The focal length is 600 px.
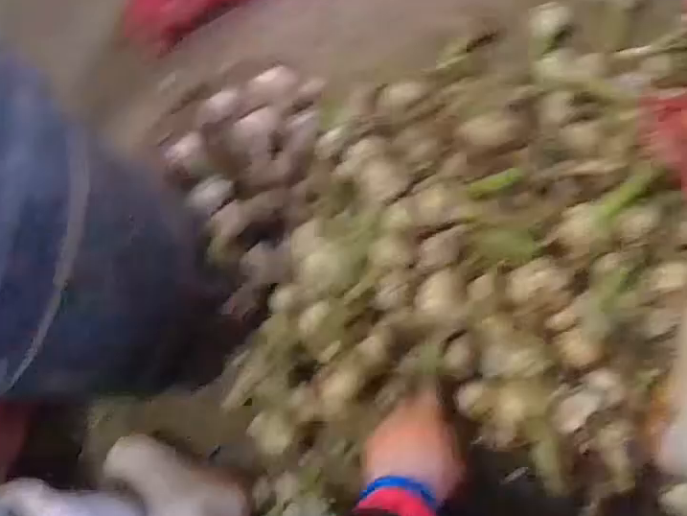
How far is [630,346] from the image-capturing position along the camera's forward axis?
0.586 meters

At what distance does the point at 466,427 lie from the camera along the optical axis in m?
0.581

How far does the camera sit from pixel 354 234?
68.5cm

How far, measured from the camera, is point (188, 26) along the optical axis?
1021 millimetres

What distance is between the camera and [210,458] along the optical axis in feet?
2.566

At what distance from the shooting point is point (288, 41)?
902 mm

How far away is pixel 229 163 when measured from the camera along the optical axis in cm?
84.9

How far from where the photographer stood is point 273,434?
725 mm

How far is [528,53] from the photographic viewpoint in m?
0.723
